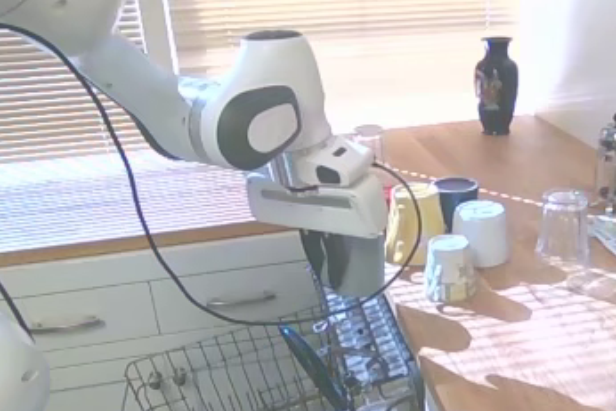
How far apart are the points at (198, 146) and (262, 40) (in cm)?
13.7
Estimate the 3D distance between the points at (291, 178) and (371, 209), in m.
0.103
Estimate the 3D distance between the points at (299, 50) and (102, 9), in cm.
24.6
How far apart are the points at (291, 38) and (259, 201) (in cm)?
24.2
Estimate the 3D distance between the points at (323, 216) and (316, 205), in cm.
1.6
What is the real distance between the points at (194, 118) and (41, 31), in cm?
19.4
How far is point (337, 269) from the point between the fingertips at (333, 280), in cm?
3.0
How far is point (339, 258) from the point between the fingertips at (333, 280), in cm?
4.3
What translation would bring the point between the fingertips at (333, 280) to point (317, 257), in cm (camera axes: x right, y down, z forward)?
-2.0, -3.3, -2.6
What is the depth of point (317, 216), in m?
0.883
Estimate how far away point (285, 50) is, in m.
0.763
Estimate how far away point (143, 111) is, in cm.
76.8
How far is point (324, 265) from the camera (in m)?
0.945
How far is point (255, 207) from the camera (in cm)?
93.4
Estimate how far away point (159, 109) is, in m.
0.774
